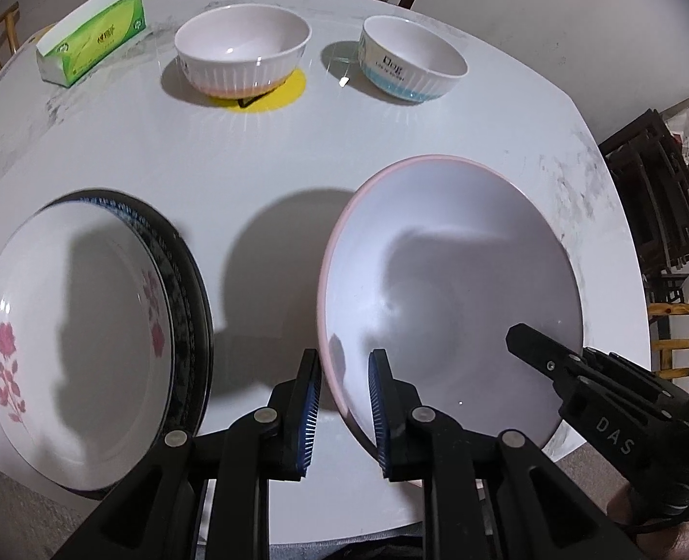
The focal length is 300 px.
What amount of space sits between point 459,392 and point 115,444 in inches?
8.55

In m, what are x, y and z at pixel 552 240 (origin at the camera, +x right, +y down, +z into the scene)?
(0.121, -0.023, 0.142)

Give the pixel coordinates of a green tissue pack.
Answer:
[96, 40]

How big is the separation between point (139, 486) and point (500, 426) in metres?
0.167

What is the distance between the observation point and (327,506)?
0.156 m

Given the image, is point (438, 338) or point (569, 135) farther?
point (569, 135)

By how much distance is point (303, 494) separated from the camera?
154 mm

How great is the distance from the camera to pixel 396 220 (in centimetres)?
15.6

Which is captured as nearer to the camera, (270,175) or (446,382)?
(446,382)

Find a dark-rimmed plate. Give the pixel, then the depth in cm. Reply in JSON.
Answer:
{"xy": [195, 292], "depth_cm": 14.7}

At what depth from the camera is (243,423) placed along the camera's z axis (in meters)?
0.073

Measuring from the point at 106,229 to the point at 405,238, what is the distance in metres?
0.176

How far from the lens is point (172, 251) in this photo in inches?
5.81

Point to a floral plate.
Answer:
(77, 321)

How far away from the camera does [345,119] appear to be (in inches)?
9.39

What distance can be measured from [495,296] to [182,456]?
0.614ft

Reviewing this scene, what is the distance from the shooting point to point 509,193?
143 millimetres

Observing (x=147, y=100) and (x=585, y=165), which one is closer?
(x=147, y=100)

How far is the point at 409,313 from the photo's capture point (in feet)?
0.600

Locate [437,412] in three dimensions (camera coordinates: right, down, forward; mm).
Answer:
(27, 38, 77)
